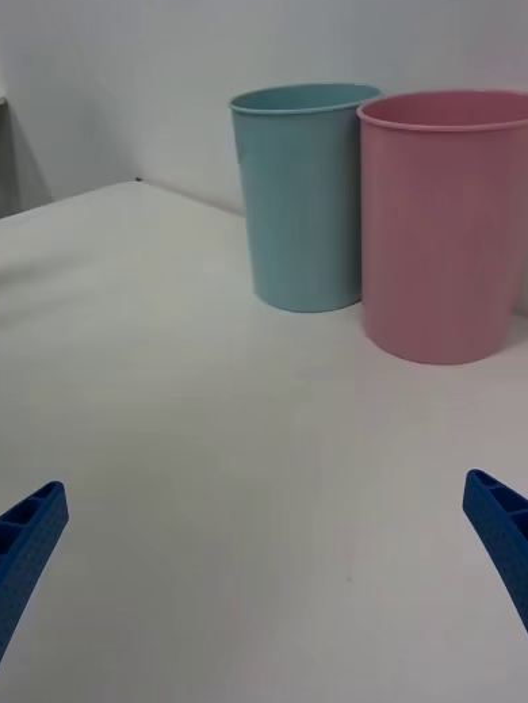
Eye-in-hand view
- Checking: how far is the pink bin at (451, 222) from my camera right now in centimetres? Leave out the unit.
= 43.6
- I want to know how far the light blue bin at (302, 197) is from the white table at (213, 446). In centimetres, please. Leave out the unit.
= 26.3
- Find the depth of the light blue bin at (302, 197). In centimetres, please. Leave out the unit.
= 53.5
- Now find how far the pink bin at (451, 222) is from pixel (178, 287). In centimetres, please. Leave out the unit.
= 37.2
